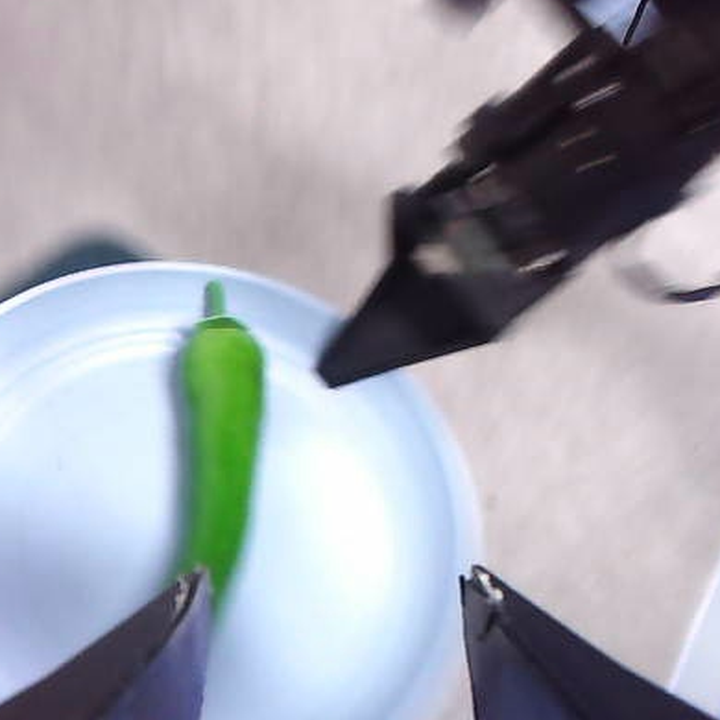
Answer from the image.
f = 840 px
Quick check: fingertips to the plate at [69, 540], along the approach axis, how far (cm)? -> 15.5
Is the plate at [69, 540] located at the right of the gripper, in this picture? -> Nope
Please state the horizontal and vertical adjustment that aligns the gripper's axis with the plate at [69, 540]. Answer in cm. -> 9.7 to the left, then 7.3 down
